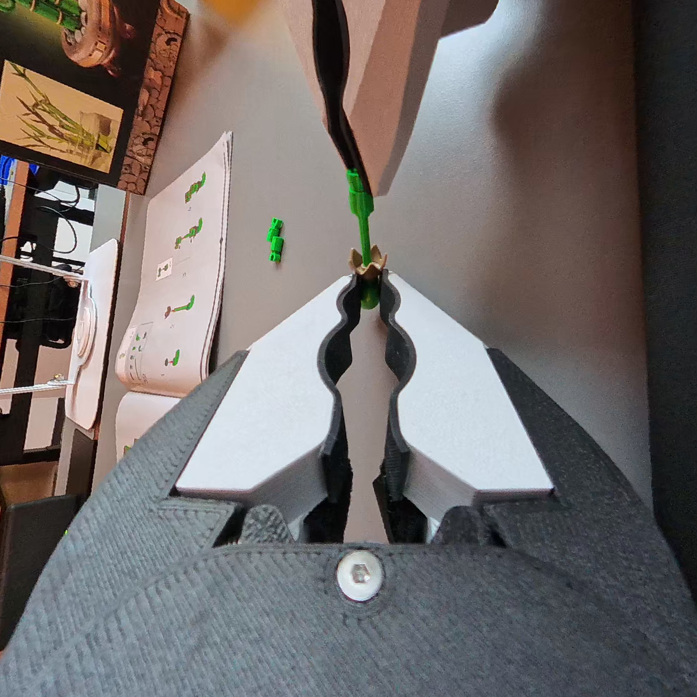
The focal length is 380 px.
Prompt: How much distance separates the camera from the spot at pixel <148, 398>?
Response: 34.1 cm

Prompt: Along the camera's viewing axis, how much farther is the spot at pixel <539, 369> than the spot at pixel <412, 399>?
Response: 3.2 cm

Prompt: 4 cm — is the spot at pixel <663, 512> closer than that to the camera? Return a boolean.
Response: false

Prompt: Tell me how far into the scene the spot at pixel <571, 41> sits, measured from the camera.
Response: 10.7 cm

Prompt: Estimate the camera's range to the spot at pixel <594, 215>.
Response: 10.3 cm

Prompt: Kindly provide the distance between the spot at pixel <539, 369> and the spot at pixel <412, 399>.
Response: 5.5 cm

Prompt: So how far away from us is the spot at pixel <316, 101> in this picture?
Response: 10.8 cm

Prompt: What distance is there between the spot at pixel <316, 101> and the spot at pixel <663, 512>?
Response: 13.5 cm

